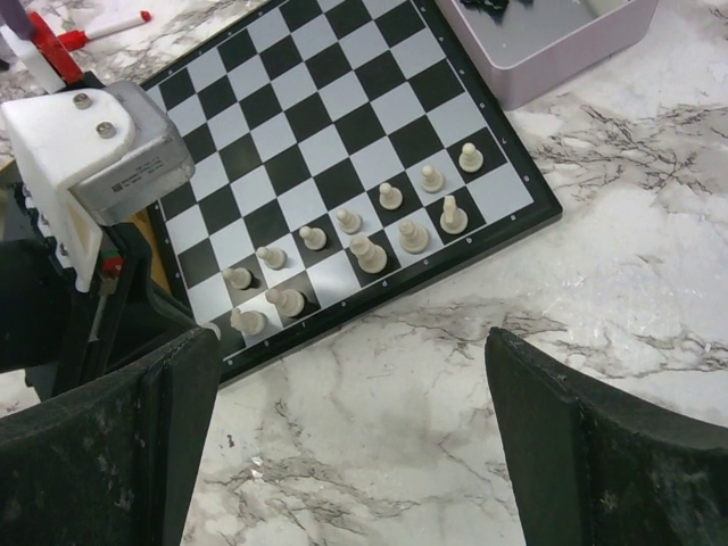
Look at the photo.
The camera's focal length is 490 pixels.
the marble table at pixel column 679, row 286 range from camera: 298 millimetres
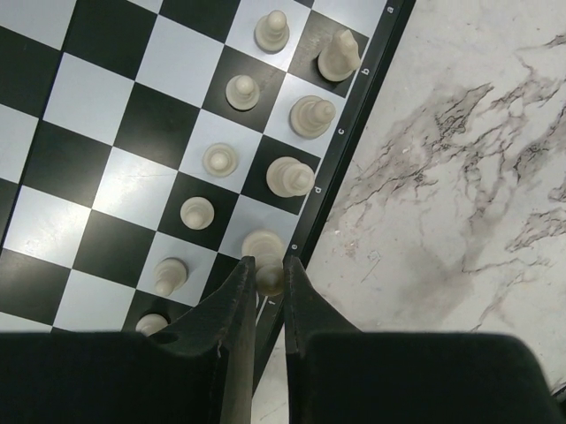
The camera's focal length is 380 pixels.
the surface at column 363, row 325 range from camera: 230 millimetres
